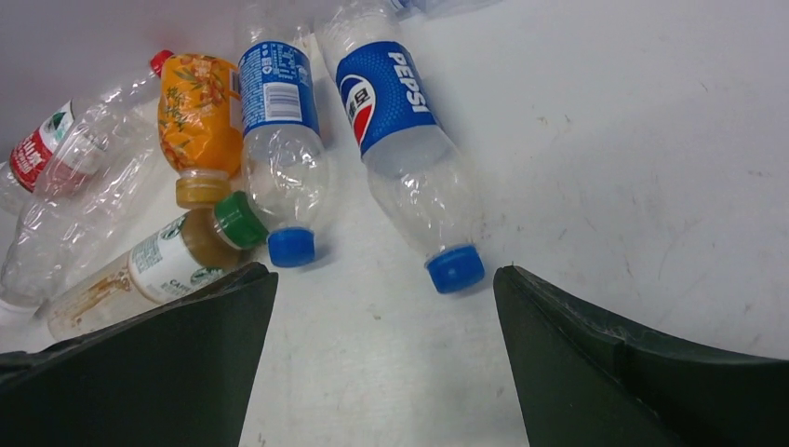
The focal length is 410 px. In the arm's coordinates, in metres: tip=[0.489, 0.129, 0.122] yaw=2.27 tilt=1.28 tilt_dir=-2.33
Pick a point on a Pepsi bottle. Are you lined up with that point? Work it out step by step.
Pepsi bottle: pixel (400, 140)
Where the gripper would land if it went straight down: (448, 318)
Offset right in the image ≈ -0.013 m
Offset up in the image ≈ 0.098 m
Image right, in the arm's axes = (cos(yaw), sin(yaw)) = (cos(2.27), sin(2.27)) = (-0.644, 0.765)
Image up, in the arm's axes = (-sin(yaw), cos(yaw)) = (-0.765, -0.644)
Move = offset right × image right + offset up × image up = -0.013 × (-0.644, 0.765) + 0.098 × (-0.765, -0.644) = (-0.067, -0.073) m
Goal = tip + move = (0.489, 0.129) + (-0.067, -0.073) = (0.422, 0.056) m
Length of the move = √((-0.067)² + (-0.073)²) = 0.099 m
Lined up (within 0.02 m)? 0.099 ≥ 0.02, so no
